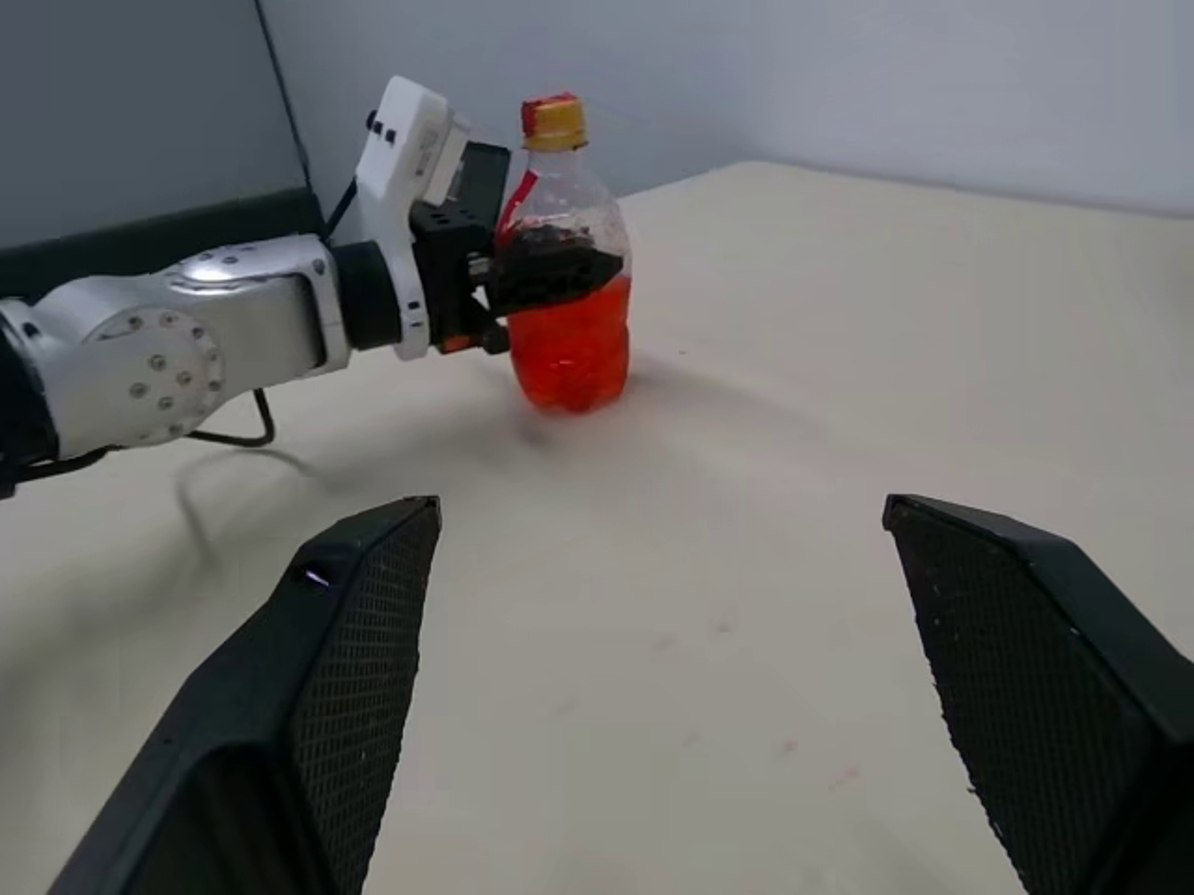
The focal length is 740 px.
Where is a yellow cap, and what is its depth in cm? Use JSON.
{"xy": [553, 122], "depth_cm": 35.1}
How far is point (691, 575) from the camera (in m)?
0.288
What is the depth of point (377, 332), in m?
0.339
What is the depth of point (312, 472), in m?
0.383
